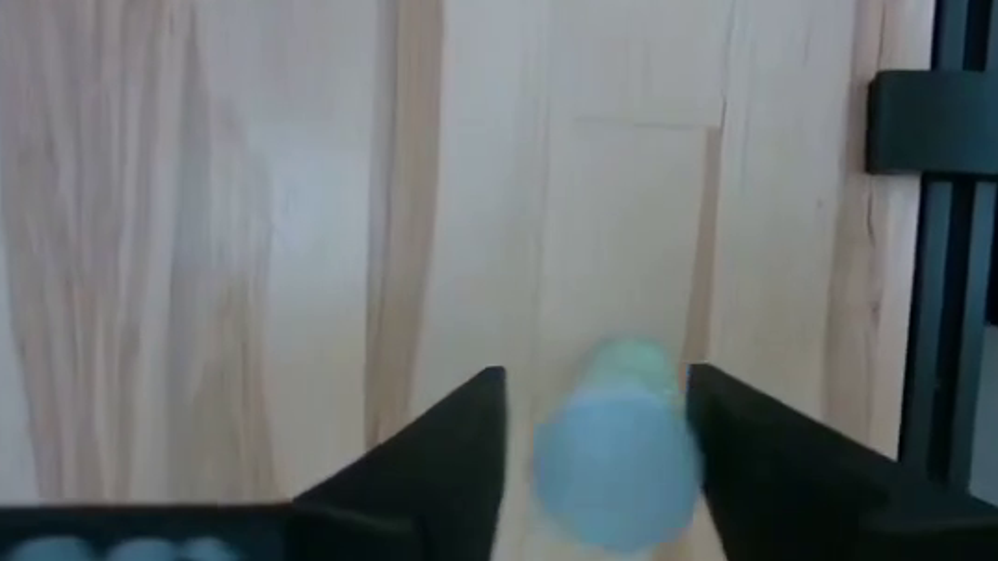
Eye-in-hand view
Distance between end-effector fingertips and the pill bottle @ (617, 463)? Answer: 0.02 meters
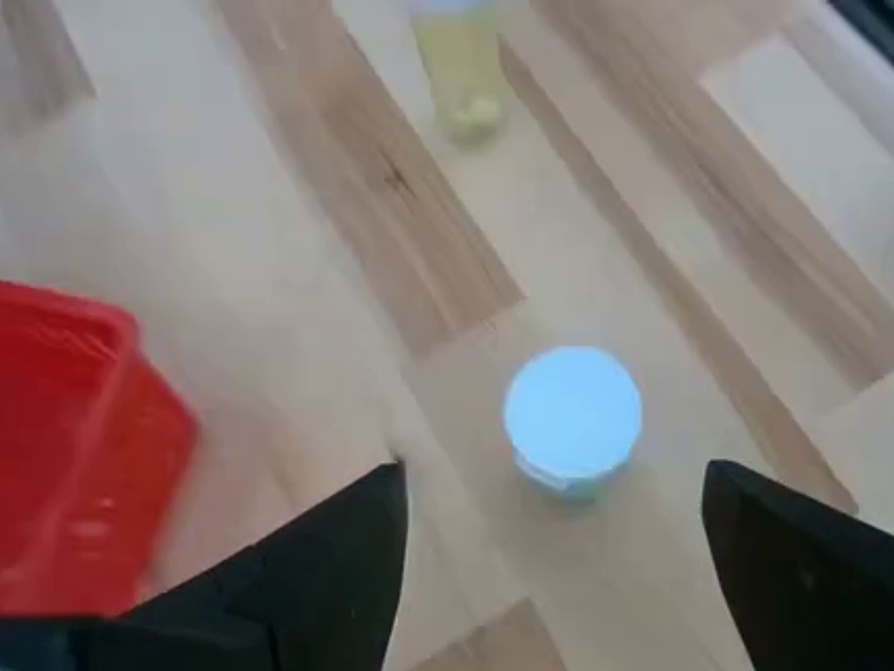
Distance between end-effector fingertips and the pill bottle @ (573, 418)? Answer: 0.02 meters
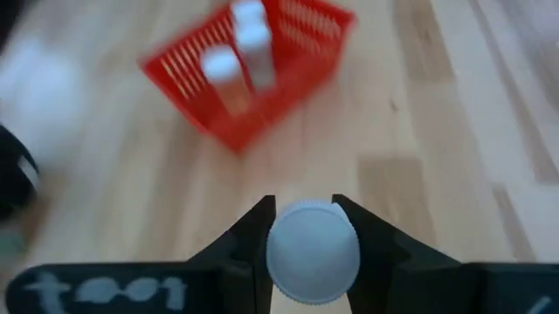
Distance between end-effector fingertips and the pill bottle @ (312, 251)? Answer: 0.03 meters
